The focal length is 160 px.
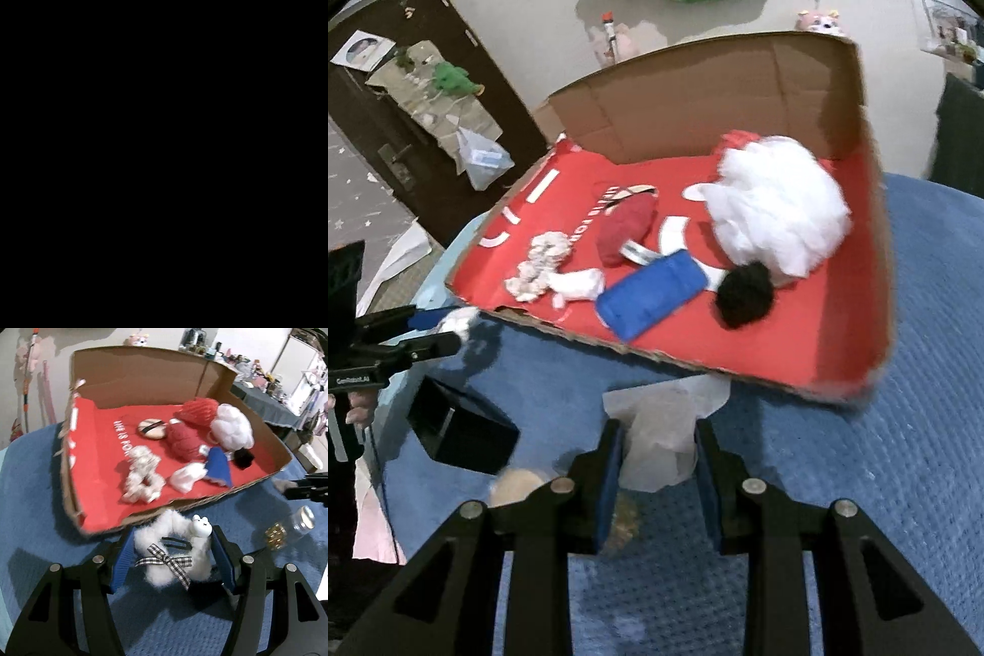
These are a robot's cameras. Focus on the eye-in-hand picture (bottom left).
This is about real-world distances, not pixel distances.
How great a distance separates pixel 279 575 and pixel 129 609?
13.4cm

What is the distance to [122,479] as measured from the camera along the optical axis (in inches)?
7.61

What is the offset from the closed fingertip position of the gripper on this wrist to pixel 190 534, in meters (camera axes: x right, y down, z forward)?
(0.012, -0.002, -0.022)

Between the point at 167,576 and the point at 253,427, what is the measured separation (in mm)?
339

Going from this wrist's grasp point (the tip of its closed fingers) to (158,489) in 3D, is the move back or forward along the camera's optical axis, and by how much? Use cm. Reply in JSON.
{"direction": "forward", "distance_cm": 5.1}

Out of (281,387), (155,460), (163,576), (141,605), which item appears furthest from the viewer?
(281,387)

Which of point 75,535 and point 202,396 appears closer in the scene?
point 75,535

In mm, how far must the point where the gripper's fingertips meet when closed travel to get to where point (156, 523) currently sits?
20

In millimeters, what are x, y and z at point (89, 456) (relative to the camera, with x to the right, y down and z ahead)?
(-95, -45, 179)

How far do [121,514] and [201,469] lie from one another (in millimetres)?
119

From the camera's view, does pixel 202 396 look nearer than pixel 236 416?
No

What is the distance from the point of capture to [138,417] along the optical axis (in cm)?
27.7

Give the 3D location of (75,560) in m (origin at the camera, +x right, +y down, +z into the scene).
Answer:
(-0.093, 0.071, 0.132)

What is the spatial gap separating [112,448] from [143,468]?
0.076 metres

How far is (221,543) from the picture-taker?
0.294ft

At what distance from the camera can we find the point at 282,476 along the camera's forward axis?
30.0 centimetres

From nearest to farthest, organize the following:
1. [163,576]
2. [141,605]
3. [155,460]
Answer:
1. [163,576]
2. [141,605]
3. [155,460]

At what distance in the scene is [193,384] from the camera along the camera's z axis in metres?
0.299

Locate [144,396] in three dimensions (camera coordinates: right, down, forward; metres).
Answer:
(-0.045, -0.206, 0.289)

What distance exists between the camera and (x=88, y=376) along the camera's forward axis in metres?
0.198

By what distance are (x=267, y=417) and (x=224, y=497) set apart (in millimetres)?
1074

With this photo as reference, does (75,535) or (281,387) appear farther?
(281,387)

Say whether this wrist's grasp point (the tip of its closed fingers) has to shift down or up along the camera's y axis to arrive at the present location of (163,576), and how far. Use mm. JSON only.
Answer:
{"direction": "down", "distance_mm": 26}

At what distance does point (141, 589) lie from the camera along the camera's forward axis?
13.3 centimetres

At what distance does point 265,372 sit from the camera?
3.693ft

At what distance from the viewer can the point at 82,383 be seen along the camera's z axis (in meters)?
0.185

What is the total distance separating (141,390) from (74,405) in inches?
5.63
